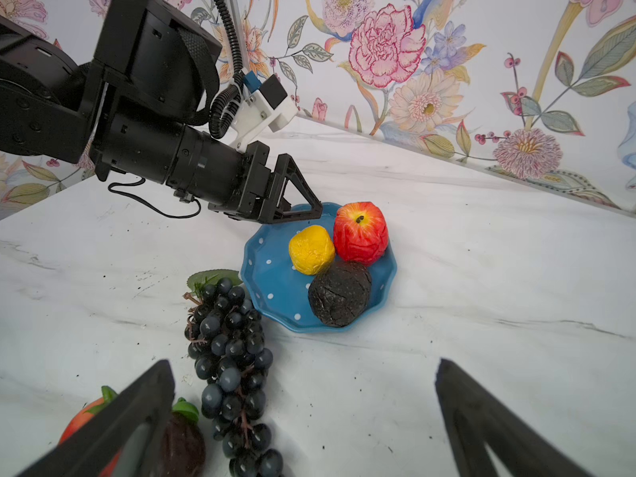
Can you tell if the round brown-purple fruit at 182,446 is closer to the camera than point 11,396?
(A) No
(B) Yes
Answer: B
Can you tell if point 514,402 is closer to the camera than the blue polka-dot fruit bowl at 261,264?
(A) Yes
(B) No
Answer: A
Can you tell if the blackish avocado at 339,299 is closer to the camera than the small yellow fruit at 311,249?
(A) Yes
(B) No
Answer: A
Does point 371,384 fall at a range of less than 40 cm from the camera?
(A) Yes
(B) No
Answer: A
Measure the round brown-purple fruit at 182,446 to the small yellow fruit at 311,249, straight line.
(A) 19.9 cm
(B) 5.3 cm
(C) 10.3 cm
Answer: A
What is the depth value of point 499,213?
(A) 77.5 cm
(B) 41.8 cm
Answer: B
